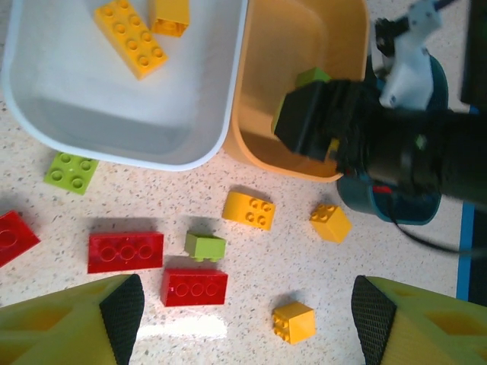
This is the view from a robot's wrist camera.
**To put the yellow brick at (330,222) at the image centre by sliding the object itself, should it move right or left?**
Left.

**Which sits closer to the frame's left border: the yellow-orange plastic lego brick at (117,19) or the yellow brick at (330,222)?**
The yellow-orange plastic lego brick.

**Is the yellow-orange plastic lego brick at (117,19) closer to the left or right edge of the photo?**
Left.

